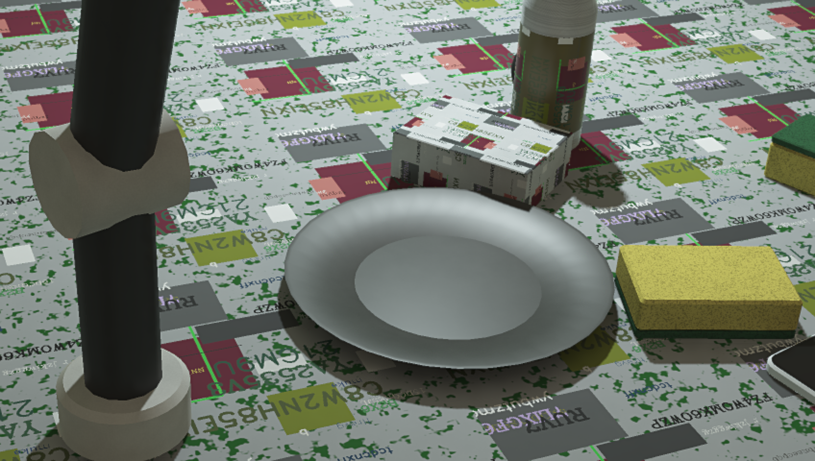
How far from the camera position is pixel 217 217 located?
95.3 cm

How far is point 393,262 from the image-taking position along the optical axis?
90.8 centimetres

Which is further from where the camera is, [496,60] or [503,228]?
[496,60]

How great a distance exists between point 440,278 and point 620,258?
12.0 cm

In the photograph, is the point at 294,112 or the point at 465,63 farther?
the point at 465,63

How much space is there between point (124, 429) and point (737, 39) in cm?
79.6

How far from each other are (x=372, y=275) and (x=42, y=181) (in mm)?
284

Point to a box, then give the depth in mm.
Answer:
(481,151), 980 mm

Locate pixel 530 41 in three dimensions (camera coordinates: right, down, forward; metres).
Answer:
(0.094, -0.144, 1.026)

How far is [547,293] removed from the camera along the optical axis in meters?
0.884

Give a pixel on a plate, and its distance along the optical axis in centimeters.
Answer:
[449,278], 89.5 centimeters

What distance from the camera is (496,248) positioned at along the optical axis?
3.054 feet

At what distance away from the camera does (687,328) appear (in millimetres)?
853

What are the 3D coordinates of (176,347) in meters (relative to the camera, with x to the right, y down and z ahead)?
(-0.141, 0.071, 0.820)

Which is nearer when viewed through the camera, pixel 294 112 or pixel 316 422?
pixel 316 422

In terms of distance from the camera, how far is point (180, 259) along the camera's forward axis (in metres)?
0.903

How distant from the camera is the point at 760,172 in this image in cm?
105.8

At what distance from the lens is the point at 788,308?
85.0cm

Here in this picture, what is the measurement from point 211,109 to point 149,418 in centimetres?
43.3
